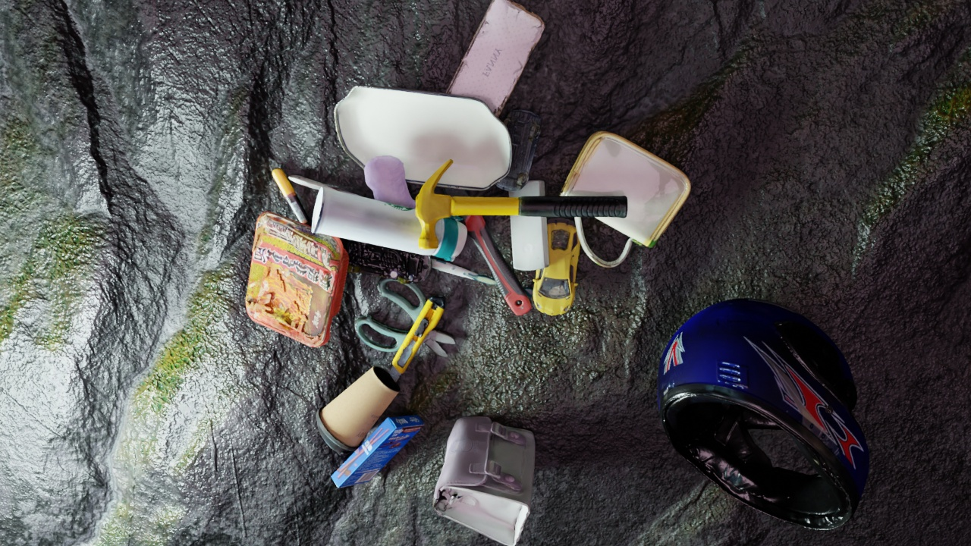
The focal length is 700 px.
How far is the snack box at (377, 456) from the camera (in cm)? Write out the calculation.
Edge pixels: (411, 415), (339, 488)
Physical span across the line of sight ≈ 17.2 cm
Apparent span = √((411 - 339)² + (488 - 415)²) = 103 px
Depth = focal length × physical span / apparent span = 700 × 17.2 / 103 = 116.9 cm
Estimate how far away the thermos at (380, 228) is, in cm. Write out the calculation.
Edge pixels: (312, 210), (466, 241)
Physical span across the line of sight ≈ 23.1 cm
Apparent span = √((466 - 312)² + (241 - 210)²) = 157 px
Depth = focal length × physical span / apparent span = 700 × 23.1 / 157 = 103.0 cm
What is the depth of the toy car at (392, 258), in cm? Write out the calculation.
Edge pixels: (345, 249), (431, 266)
Physical span across the line of sight ≈ 13.8 cm
Apparent span = √((431 - 345)² + (266 - 249)²) = 88 px
Depth = focal length × physical span / apparent span = 700 × 13.8 / 88 = 109.8 cm
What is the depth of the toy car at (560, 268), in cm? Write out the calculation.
Edge pixels: (564, 222), (550, 315)
Physical span across the line of sight ≈ 14.6 cm
Apparent span = √((564 - 550)² + (315 - 222)²) = 94 px
Depth = focal length × physical span / apparent span = 700 × 14.6 / 94 = 108.7 cm
